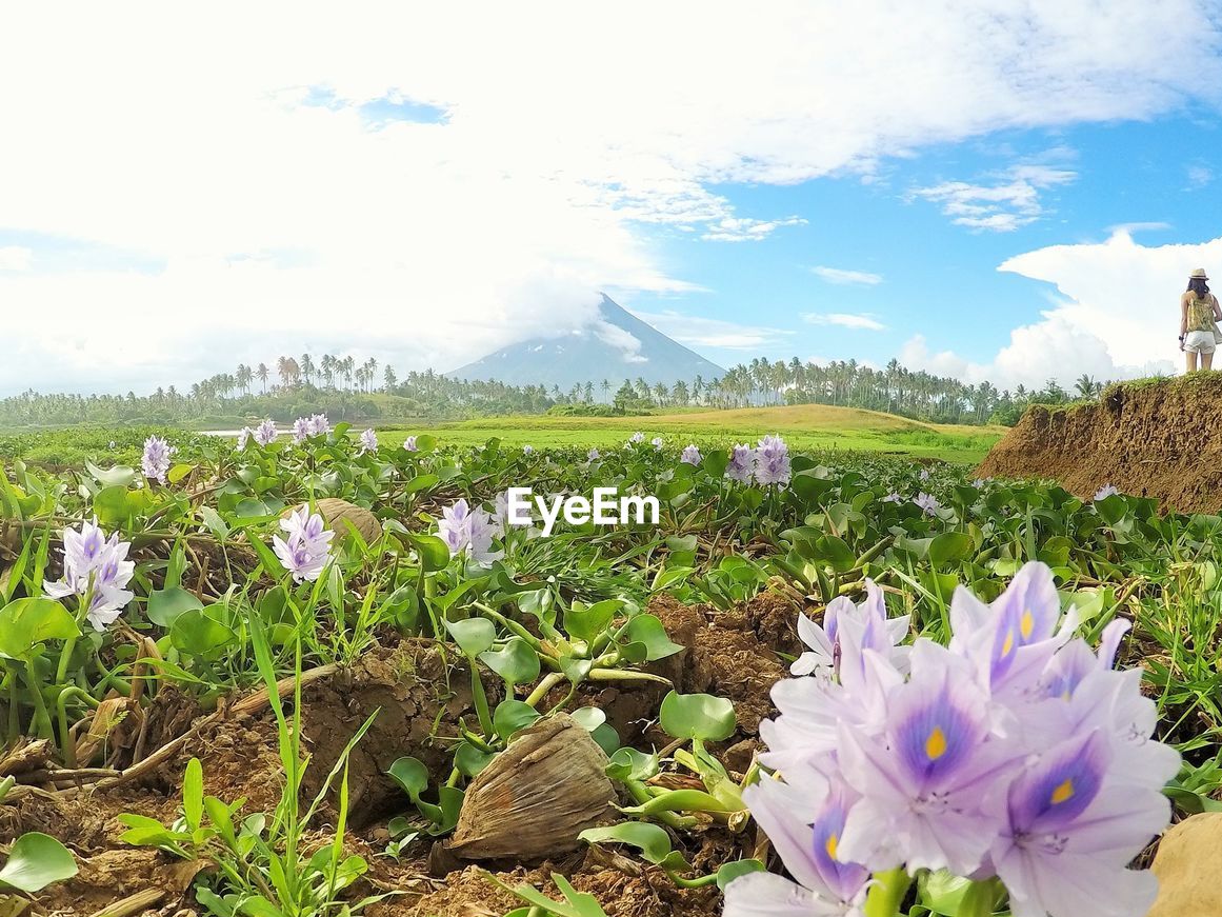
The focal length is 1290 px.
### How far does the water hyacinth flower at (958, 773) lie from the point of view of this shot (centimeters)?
About 35.2 cm

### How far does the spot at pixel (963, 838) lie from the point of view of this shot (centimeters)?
About 34.9 cm

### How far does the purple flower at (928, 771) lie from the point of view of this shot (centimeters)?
About 35.3 cm

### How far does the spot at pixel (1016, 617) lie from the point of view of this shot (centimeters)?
About 37.6 cm

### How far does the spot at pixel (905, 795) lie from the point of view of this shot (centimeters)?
About 35.2 cm

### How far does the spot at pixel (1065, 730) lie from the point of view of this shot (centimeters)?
About 35.5 cm

